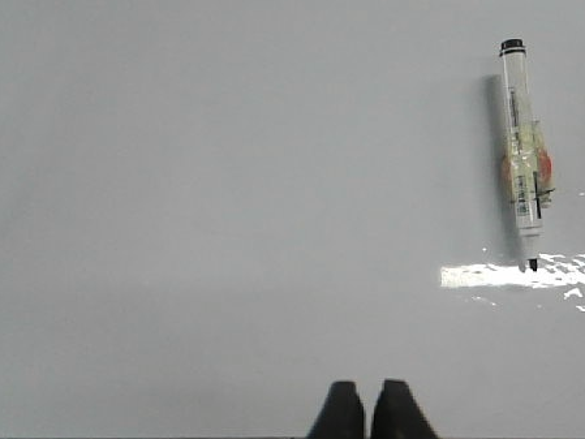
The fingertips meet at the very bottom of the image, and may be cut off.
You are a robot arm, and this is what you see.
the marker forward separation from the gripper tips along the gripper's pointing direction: 266 millimeters.
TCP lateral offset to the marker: Right: 93 millimeters.
